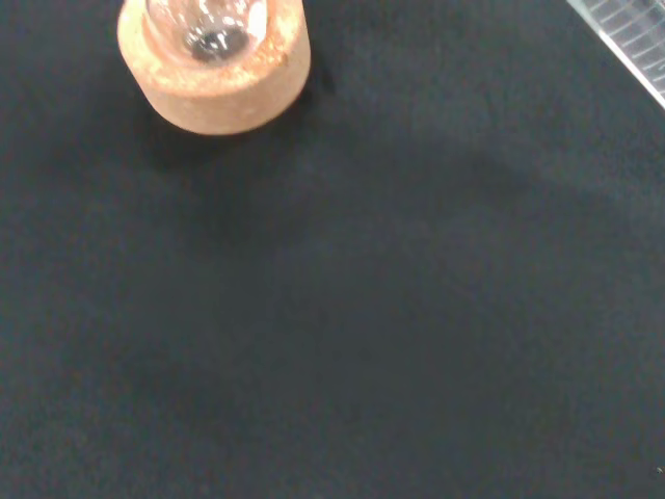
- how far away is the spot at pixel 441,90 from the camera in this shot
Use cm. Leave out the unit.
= 28.3
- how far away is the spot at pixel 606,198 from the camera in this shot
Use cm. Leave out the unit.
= 26.1
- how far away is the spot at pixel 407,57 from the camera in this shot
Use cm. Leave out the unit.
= 29.0
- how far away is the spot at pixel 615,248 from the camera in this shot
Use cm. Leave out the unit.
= 25.3
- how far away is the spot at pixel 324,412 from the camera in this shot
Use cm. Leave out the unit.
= 23.6
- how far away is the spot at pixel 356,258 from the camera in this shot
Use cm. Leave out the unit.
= 25.7
